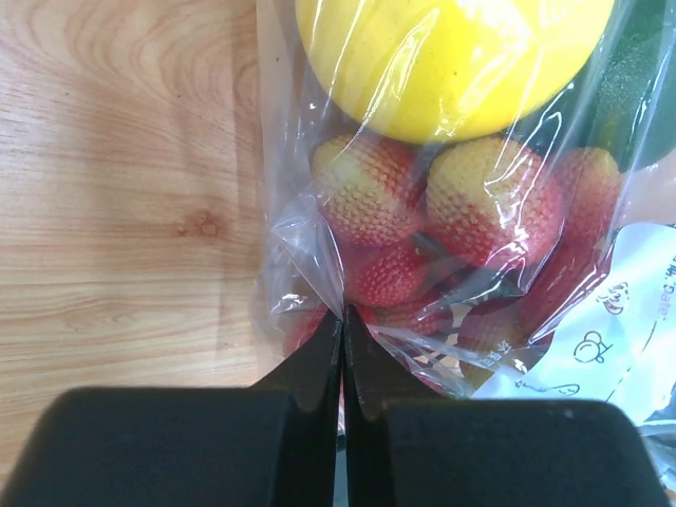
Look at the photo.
* **pixel (x=217, y=66) vs pixel (x=152, y=369) nearer camera:** pixel (x=217, y=66)
* **camera range gap pixel (x=227, y=237) over pixel (x=221, y=69) (inches):** 0.9
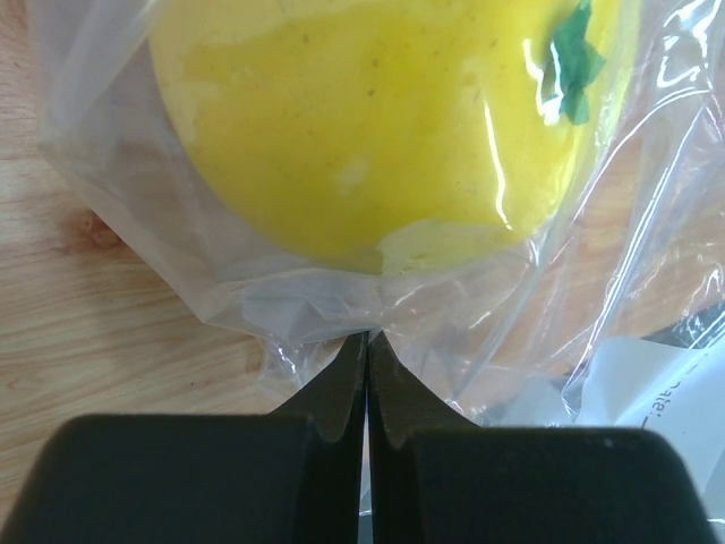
* **pixel (x=255, y=407) vs pixel (x=23, y=223) nearer camera:** pixel (x=23, y=223)
* **camera range gap pixel (x=594, y=374) over pixel (x=122, y=160) (inches):** 5.7
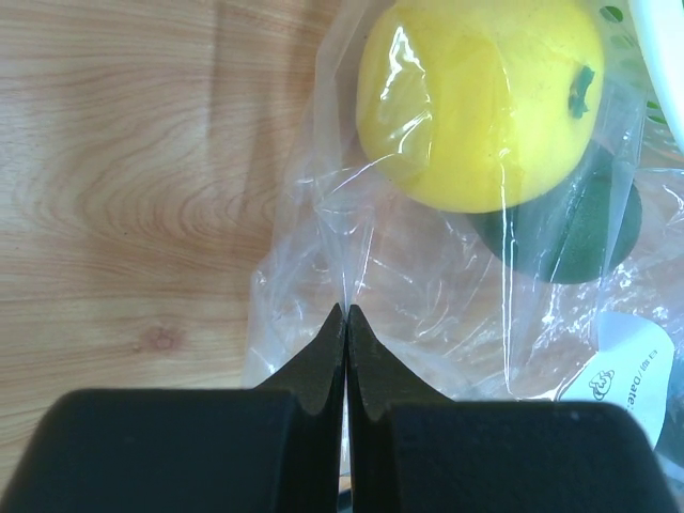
* **pixel (x=317, y=383) vs pixel (x=143, y=64) nearer camera:** pixel (x=317, y=383)
* **camera range gap pixel (x=477, y=344) over pixel (x=74, y=41) (inches):** 4.5
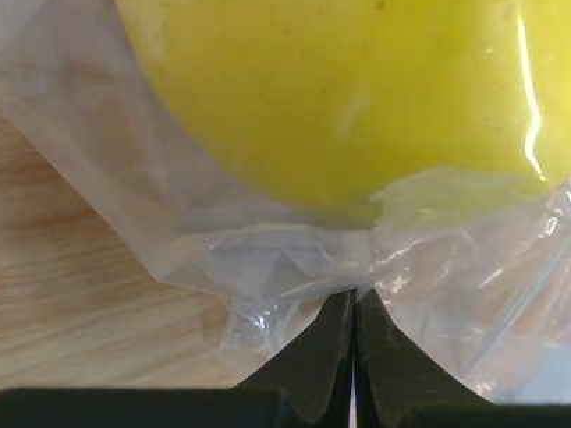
* **pixel (x=535, y=346) vs pixel (x=205, y=303) nearer camera:** pixel (x=205, y=303)
* **camera range gap pixel (x=522, y=257) over pixel (x=152, y=233) (inches):** 2.2
